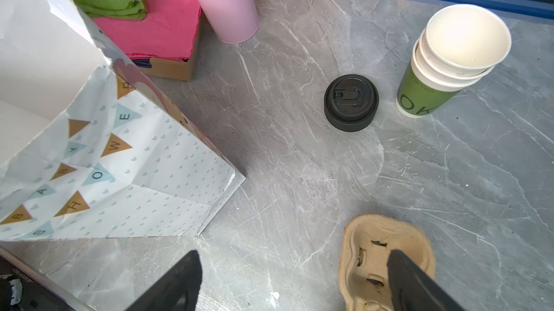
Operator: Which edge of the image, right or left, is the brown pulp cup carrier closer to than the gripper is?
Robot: right
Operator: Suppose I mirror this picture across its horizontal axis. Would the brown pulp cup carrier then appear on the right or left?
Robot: right
